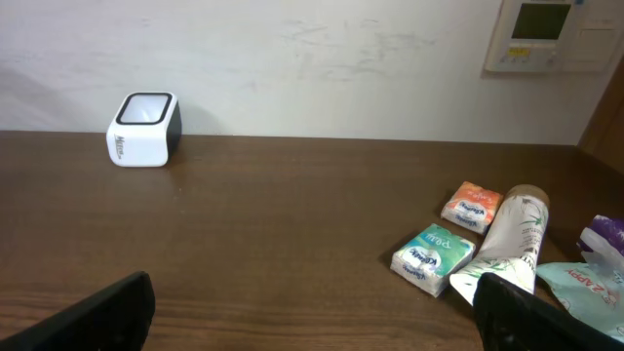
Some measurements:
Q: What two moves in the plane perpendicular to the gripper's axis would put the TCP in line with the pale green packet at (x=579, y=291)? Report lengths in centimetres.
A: 24.1 right, then 14.1 down
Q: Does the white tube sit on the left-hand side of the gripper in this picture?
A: no
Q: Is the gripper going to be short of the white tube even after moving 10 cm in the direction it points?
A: yes
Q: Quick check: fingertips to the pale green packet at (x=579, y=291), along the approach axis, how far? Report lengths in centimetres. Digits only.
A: 14.2
